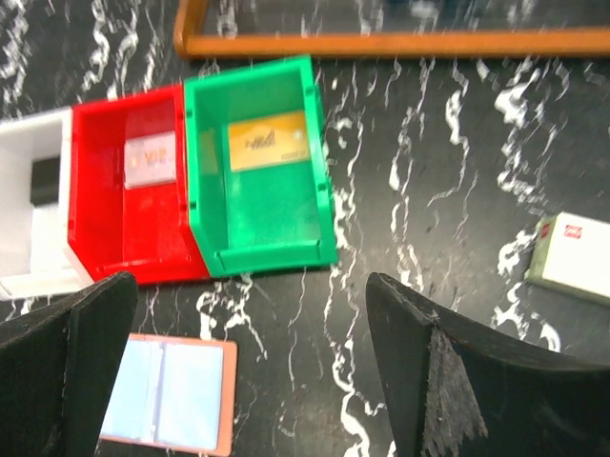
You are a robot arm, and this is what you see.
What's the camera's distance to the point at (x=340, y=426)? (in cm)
37.2 cm
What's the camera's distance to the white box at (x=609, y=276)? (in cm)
34.0 cm
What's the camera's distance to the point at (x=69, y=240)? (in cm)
36.2 cm
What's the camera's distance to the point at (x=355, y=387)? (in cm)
37.8 cm
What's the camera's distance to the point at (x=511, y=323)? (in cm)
37.3 cm
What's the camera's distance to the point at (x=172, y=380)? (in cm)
39.3 cm
